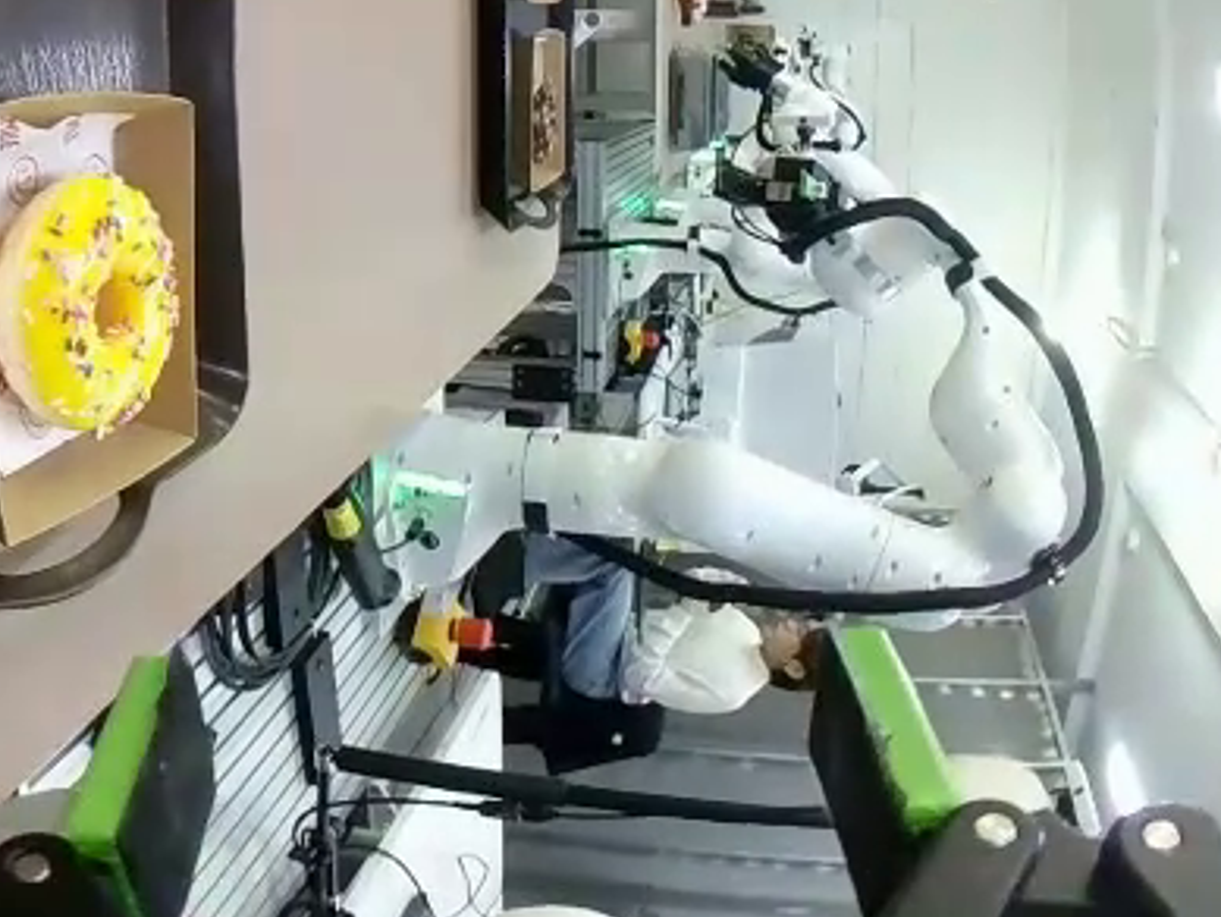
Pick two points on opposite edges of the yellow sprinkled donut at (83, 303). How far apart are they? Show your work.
Physical size ≈ 9.1 cm
Opposite edges: (76, 177), (90, 431)
Size in pixels = √((90 − 76)² + (431 − 177)²) = 254 px
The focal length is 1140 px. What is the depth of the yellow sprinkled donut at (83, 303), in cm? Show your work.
Depth = focal length × physical size / size in pixels = 1140 × 9.1 / 254 = 40.8 cm
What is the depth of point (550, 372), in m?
2.686
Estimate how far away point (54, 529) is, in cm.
41.2
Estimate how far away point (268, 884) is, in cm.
92.8
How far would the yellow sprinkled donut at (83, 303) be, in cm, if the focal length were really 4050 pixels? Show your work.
Depth = focal length × physical size / size in pixels = 4050 × 9.1 / 254 = 145.1 cm
